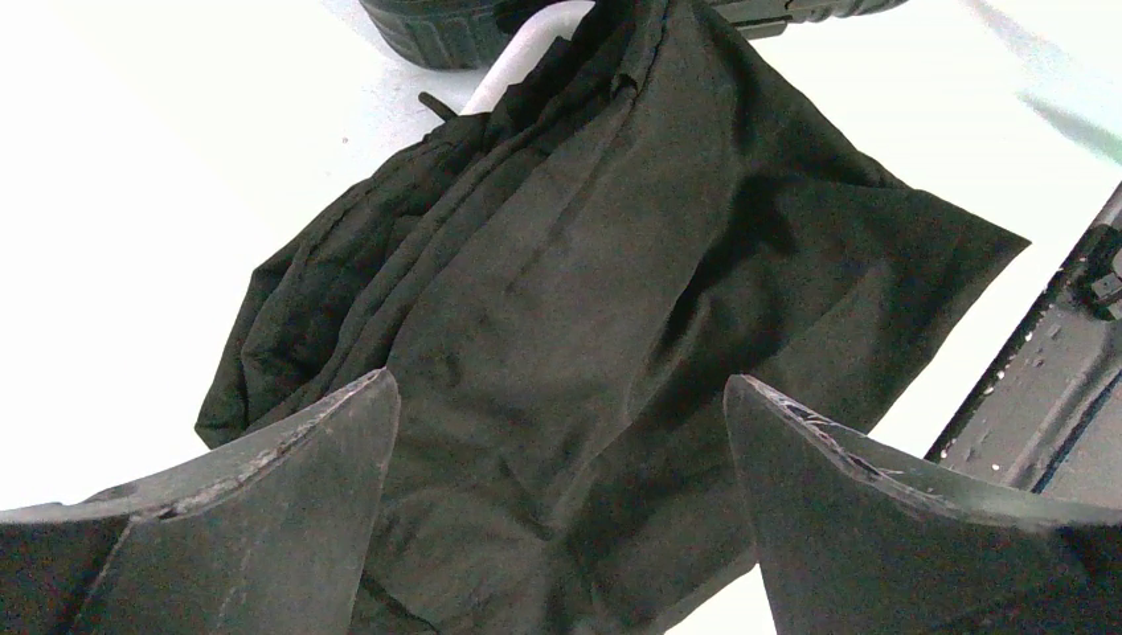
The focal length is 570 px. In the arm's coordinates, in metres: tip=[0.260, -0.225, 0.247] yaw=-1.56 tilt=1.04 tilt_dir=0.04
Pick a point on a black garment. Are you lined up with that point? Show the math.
Black garment: pixel (633, 238)
Going straight down, the gripper lands at: (567, 395)
Offset right in the image ≈ 0.027 m
Offset up in the image ≈ 0.064 m
Image right, in the arm's axes = (cos(yaw), sin(yaw)) = (cos(-1.56), sin(-1.56)) = (0.011, -1.000)
Image up, in the arm's axes = (-sin(yaw), cos(yaw)) = (1.000, 0.011)
Move = offset right × image right + offset up × image up = 0.027 × (0.011, -1.000) + 0.064 × (1.000, 0.011) = (0.064, -0.026) m
New position = tip + move = (0.260, -0.225) + (0.064, -0.026) = (0.324, -0.251) m
Length of the move = √(0.064² + (-0.026)²) = 0.069 m
Lined up (within 0.02 m)? 0.069 ≥ 0.02, so no
